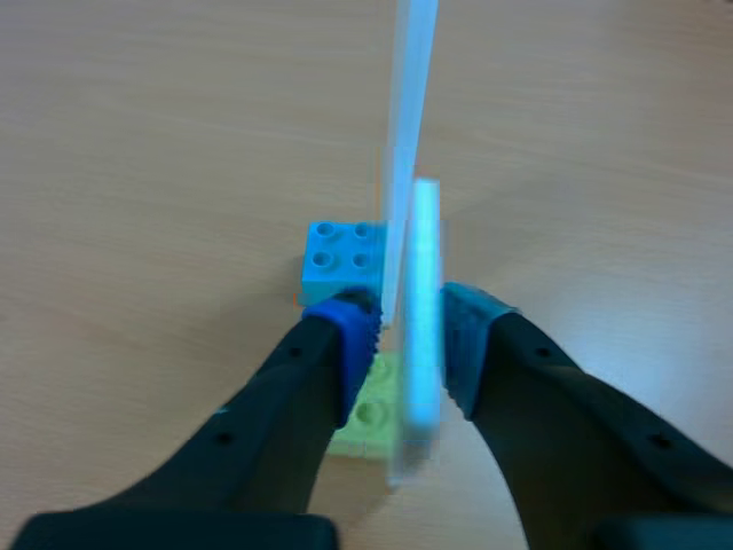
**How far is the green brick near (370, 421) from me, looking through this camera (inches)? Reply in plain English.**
6.1 inches, roughly.

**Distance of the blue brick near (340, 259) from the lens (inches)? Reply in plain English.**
I'd estimate 6.5 inches.

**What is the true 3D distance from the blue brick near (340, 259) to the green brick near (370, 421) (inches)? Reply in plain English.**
It comes to 2.3 inches.

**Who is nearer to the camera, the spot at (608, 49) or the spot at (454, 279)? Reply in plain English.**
The spot at (454, 279) is the nearer one.

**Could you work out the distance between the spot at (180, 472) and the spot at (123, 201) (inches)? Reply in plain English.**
approx 7.6 inches

